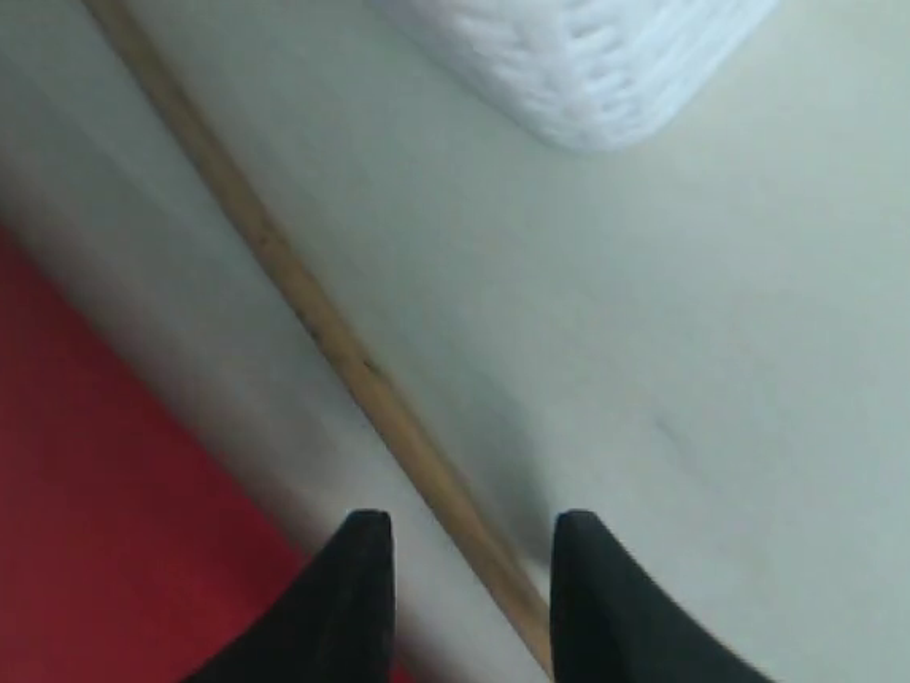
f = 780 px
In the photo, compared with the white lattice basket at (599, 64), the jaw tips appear lower.
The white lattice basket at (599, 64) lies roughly 3.0 in from the fingertips.
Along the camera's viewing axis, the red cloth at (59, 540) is 6.0 in out.
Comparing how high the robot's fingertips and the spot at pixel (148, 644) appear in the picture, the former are higher.
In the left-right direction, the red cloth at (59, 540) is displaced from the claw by 3.2 in left.
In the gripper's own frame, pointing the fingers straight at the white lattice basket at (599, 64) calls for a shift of 0.6 in right and 2.9 in up.
